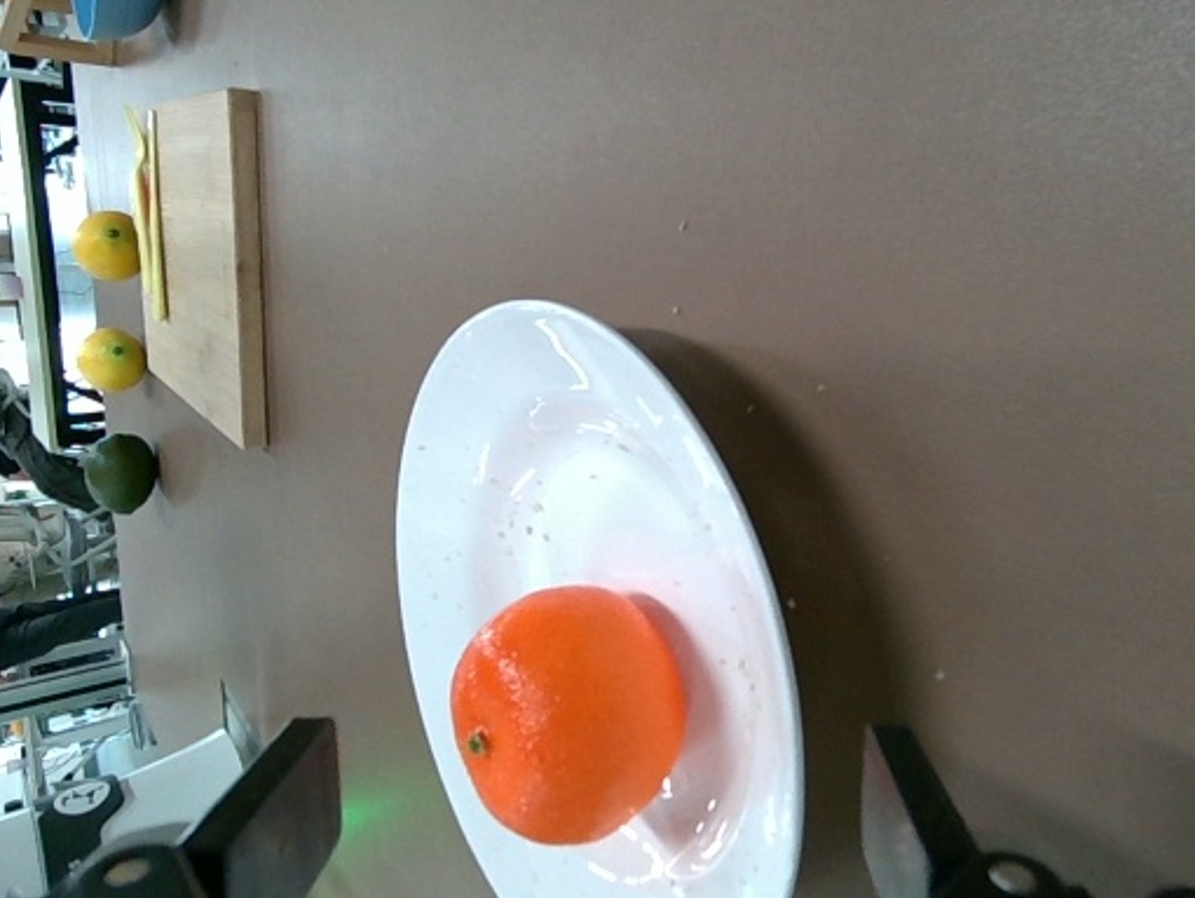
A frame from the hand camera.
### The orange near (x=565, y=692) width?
around 67 millimeters

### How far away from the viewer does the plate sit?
around 323 millimeters

